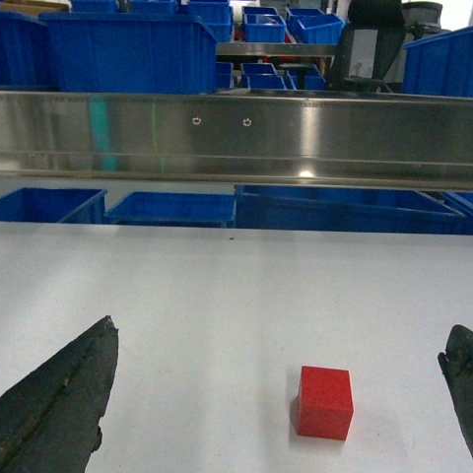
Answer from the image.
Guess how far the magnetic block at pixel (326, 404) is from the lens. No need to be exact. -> Approximately 27 cm.
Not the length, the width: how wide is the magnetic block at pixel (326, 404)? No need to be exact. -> That'd be about 4 cm.
